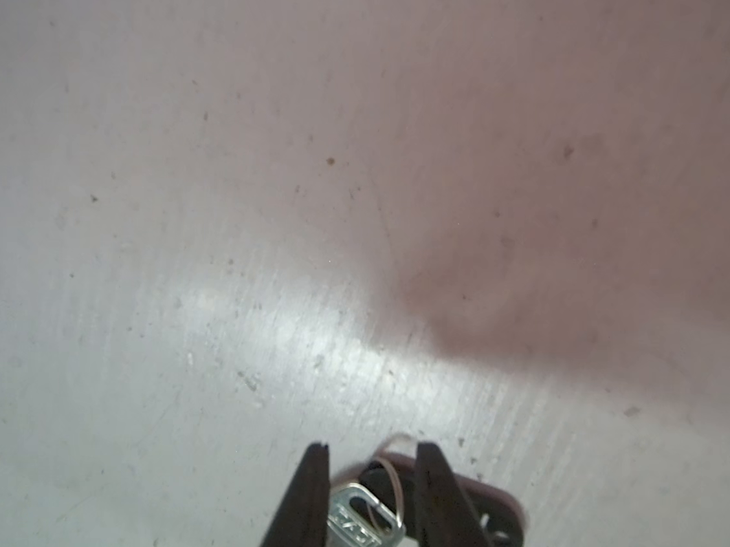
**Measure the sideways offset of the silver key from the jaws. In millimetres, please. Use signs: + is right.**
-4

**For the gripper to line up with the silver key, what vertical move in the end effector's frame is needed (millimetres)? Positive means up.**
-53

